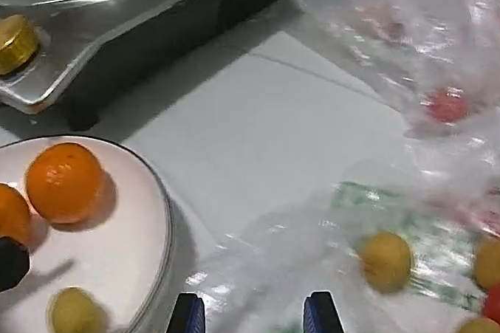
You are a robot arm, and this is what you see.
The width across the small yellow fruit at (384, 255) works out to 24 mm.
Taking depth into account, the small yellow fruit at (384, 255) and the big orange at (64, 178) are 162 mm apart.
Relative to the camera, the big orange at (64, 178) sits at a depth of 221 mm.
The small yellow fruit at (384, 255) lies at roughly 198 mm from the camera.
